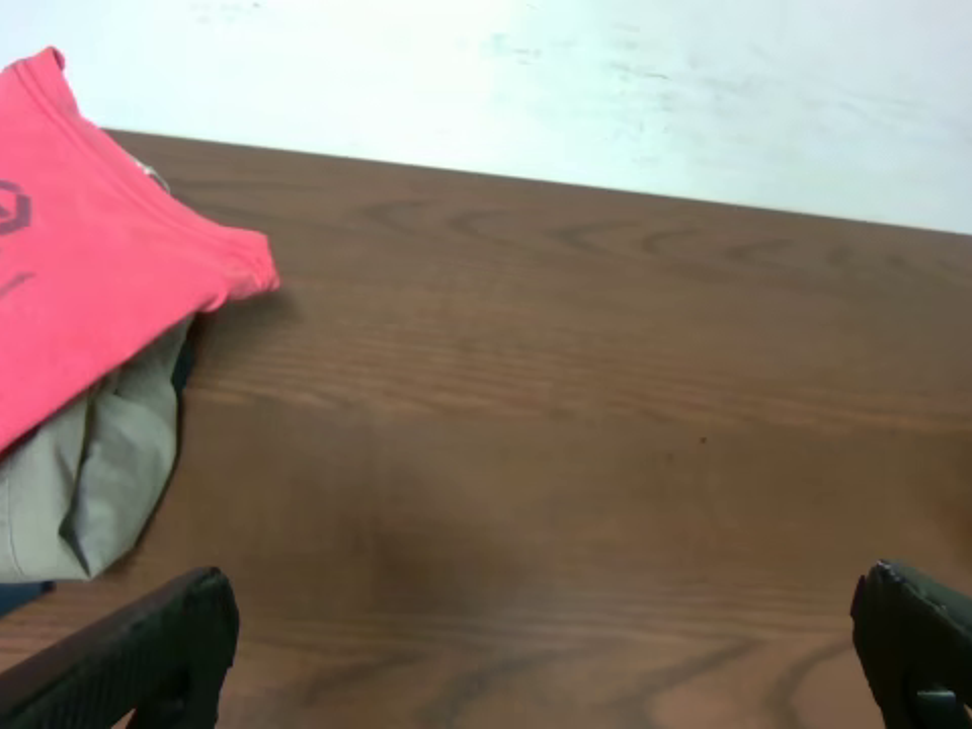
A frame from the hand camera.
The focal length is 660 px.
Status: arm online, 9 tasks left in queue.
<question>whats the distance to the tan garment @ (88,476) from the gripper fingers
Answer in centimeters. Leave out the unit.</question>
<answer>38.2</answer>
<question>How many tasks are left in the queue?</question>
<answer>9 tasks</answer>
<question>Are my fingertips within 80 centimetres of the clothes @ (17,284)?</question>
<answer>yes</answer>
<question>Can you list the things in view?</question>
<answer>Some stacked fabric items, a wood-grain surface, a pale surface behind it and two dark gripper fingers.</answer>
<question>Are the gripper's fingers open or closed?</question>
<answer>Open, wide apart</answer>
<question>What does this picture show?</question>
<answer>A gripper's dark fingers are over a brown wood-grain surface, with a small pile of clothes or cloth at the left and a pale surface along the top.</answer>
